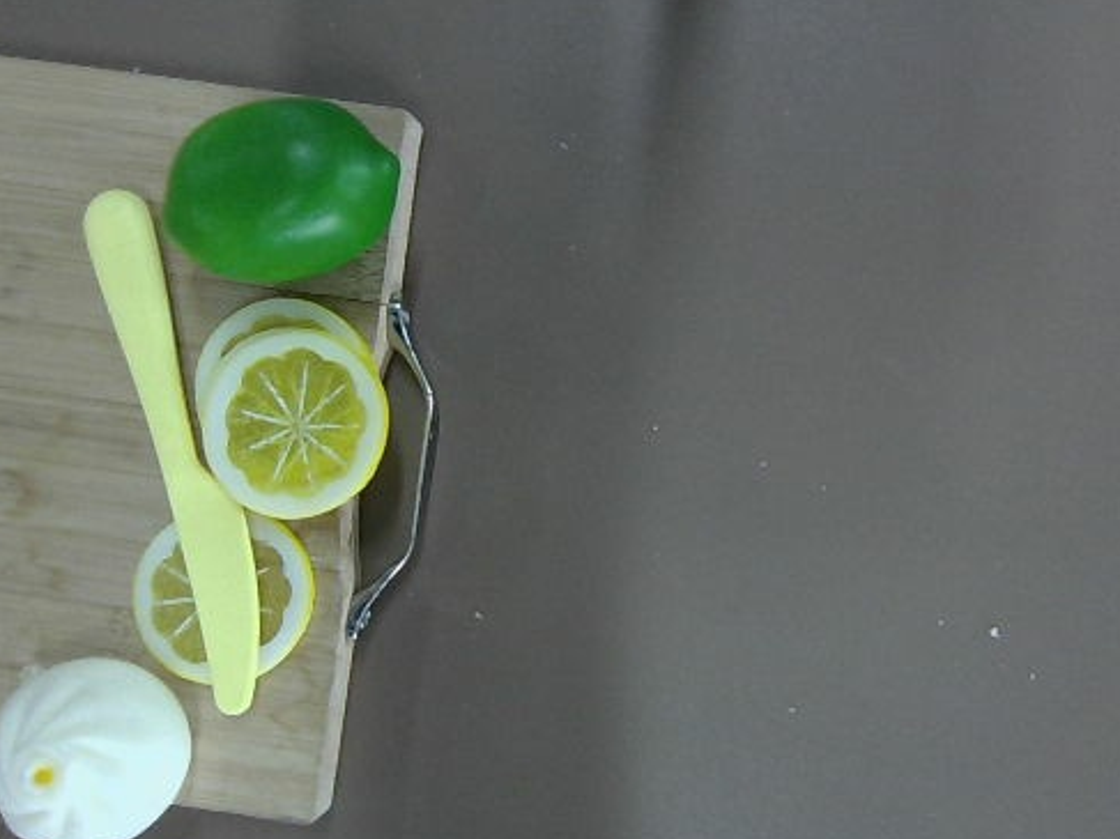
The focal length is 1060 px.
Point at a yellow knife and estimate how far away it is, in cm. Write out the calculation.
Location: (120, 221)
Endpoints: (113, 192), (252, 688)
Apparent span = √((252 - 113)² + (688 - 192)²) = 515 px
Actual span ≈ 16.6 cm
Distance = focal length · actual span / apparent span = 1060 · 16.6 / 515 = 34.2 cm
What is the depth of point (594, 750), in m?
0.37
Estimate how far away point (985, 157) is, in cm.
36.4
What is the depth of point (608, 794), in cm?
36.6
